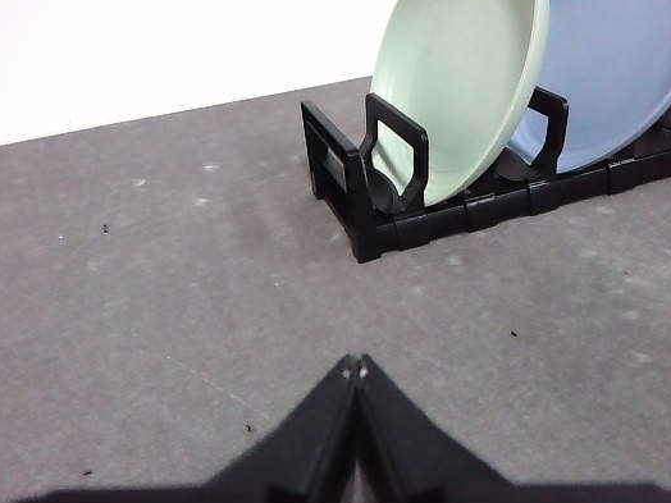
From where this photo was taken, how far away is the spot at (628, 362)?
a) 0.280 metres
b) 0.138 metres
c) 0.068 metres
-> a
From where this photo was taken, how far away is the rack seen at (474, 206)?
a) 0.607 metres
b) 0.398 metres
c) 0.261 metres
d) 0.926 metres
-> b
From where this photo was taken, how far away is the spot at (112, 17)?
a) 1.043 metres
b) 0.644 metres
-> b
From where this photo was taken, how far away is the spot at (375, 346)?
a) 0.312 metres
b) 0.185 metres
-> a
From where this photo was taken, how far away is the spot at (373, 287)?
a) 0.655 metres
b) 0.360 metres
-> b
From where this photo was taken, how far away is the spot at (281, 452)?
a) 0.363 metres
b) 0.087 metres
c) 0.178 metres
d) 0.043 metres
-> b
